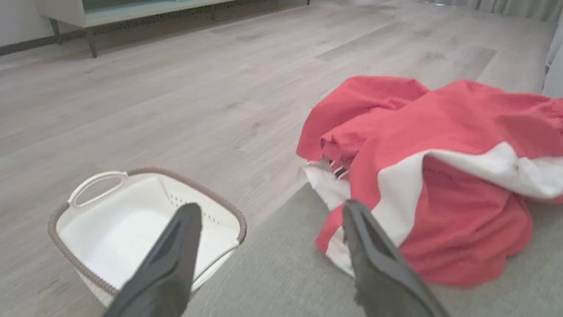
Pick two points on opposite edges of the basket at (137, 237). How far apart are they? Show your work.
True size ≈ 25.0 cm
Edges: (88, 287), (194, 181)
Apparent size = √((194 - 88)² + (287 - 181)²) = 150 px
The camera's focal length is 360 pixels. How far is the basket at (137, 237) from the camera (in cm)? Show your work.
Distance = focal length × true size / apparent size = 360 × 25.0 / 150 = 60.0 cm
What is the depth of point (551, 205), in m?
0.290
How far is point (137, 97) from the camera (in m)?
1.339
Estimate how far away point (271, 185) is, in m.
0.938
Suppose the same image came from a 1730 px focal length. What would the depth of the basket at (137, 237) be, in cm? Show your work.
Distance = focal length × true size / apparent size = 1730 × 25.0 / 150 = 288.3 cm
